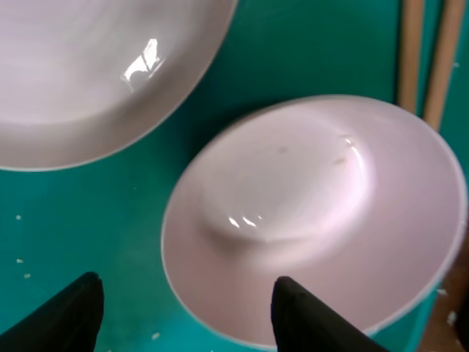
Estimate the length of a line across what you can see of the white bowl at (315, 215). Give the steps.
True span ≈ 12.7 cm
Opposite edges: (161, 240), (467, 198)
Span in pixels = √((467 − 161)² + (240 − 198)²) = 309 px
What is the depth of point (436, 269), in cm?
13.1
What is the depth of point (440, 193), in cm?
13.0
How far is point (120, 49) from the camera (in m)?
0.142
